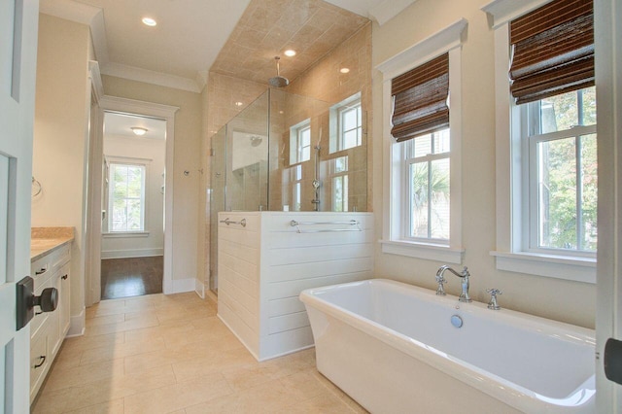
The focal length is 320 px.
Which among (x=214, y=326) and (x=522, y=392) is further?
(x=214, y=326)

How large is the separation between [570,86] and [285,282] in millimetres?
2128

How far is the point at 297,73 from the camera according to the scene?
4.16 m

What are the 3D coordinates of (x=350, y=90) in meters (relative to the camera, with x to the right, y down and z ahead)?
(0.41, -1.20, 3.26)

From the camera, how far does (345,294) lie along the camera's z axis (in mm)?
2400

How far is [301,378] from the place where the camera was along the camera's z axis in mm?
2129

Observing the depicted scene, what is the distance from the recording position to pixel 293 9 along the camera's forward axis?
9.52 ft

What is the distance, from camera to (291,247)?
2490mm

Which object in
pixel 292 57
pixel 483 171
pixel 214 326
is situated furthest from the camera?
pixel 292 57

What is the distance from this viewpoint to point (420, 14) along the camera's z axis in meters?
2.48

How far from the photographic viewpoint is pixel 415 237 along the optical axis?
2660 millimetres

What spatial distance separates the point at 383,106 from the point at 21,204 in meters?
2.66

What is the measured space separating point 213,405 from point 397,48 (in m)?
2.95

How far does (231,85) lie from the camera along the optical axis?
168 inches

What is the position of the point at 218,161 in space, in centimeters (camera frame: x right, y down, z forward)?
(-117, -57, 400)

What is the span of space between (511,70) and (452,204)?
2.93 ft

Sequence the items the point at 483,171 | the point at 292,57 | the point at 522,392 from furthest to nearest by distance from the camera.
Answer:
the point at 292,57
the point at 483,171
the point at 522,392

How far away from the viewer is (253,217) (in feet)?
8.25

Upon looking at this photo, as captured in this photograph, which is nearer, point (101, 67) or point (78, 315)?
point (78, 315)

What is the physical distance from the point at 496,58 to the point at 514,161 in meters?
0.66

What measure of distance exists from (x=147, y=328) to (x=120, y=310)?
794mm

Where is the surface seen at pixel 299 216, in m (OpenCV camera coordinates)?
(-0.09, 0.07, 2.52)
